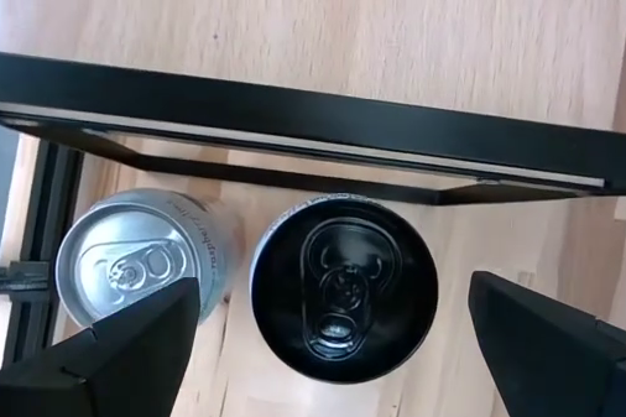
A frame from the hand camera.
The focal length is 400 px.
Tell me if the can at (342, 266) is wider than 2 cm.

Yes

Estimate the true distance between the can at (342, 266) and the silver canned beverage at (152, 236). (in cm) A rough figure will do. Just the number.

7

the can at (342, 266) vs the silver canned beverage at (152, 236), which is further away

silver canned beverage

